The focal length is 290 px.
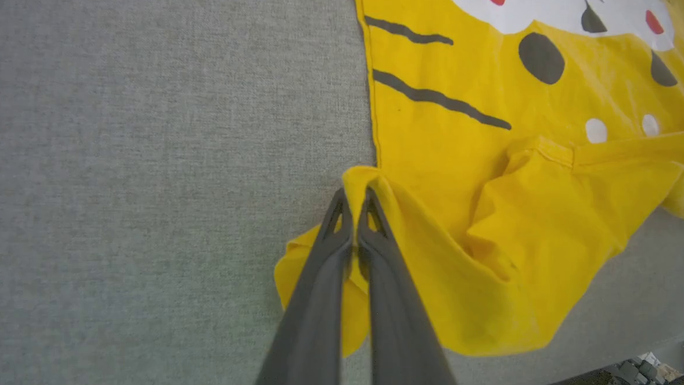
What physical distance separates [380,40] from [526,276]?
137mm

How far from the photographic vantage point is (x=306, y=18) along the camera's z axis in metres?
0.139

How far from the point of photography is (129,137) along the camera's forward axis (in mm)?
119

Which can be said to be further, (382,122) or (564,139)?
(564,139)

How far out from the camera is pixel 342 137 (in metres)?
0.139

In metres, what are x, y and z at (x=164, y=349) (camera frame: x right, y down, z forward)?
(-0.076, 0.067, 0.122)

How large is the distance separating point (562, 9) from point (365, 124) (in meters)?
0.170

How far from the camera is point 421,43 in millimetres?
148

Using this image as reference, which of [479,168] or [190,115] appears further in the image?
[479,168]

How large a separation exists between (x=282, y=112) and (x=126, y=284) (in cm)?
9.9

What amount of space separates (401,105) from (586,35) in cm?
15.6

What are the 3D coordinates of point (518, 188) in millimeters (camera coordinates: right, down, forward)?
(87, -2, 138)

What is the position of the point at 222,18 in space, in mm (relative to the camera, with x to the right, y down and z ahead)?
(-57, -83, 130)

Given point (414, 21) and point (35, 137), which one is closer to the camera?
point (35, 137)

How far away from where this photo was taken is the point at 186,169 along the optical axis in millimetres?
123

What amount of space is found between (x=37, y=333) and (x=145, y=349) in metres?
0.042

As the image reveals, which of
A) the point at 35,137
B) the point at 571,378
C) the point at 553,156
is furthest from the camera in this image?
the point at 571,378

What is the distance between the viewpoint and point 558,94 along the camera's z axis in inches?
6.48

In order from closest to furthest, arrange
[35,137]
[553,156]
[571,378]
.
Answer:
1. [35,137]
2. [553,156]
3. [571,378]

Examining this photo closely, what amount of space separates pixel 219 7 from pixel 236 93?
0.044 m

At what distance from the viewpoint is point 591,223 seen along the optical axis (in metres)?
0.135

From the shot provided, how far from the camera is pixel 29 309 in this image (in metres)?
0.110

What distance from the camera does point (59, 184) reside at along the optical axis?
0.113 m
